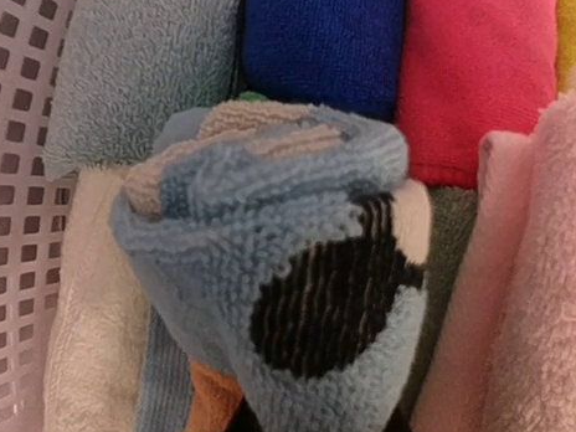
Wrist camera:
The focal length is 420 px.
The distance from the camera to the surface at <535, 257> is 79 millimeters.
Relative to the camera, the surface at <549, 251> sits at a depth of 75 millimeters.
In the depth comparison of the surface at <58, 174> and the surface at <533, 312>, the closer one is the surface at <533, 312>.
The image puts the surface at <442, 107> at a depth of 114 millimeters.
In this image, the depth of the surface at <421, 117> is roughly 118 millimeters.
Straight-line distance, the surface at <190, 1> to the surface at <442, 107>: 80 millimeters.
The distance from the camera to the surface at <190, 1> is 110 millimeters.
